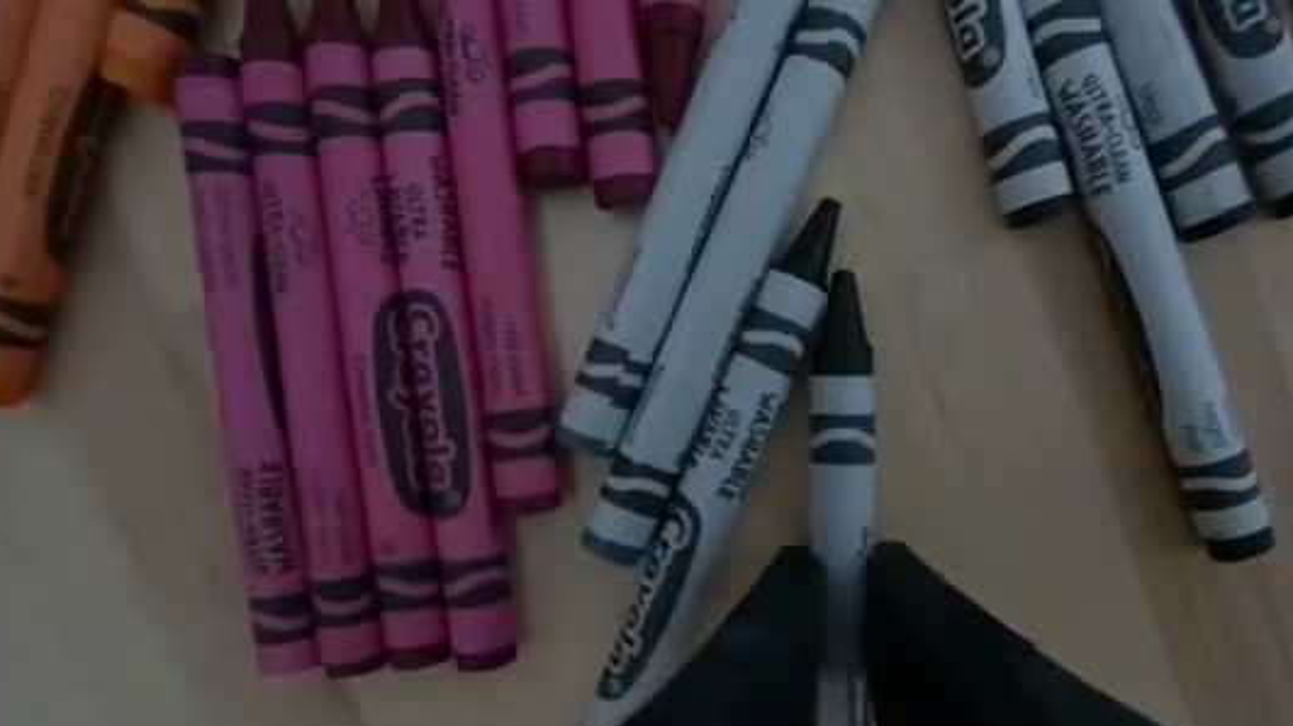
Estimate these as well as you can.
<question>In a mirrored, selfie-style preview of this shot, which way from the magenta crayon at 232,269 is the pink crayon at 497,242: right or left?</question>
<answer>left</answer>
<question>Pushing the magenta crayon at 232,269 in a straight line until it touches the pink crayon at 497,242: which way does the magenta crayon at 232,269 travel in the camera's view, right or left?</question>
<answer>right</answer>
